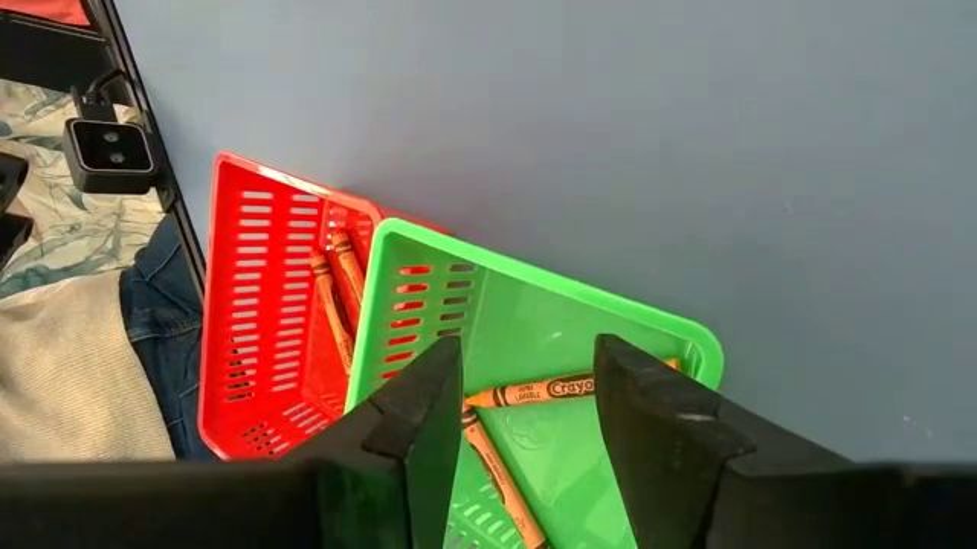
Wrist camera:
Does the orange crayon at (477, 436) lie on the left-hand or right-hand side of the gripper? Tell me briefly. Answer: That's left.
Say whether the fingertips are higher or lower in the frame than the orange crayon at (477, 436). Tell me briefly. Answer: The fingertips are higher in the frame.
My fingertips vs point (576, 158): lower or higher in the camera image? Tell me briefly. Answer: In the camera image, the fingertips appear lower than point (576, 158).
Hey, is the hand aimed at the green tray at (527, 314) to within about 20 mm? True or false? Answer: false
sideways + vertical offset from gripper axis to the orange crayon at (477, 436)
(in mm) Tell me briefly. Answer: It's 15 mm left and 84 mm down.
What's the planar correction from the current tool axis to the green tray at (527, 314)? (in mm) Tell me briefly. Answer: The gripper should go 6 mm right and 31 mm down.
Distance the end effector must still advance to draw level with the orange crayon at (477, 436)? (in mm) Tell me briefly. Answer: 78 mm along the approach axis.
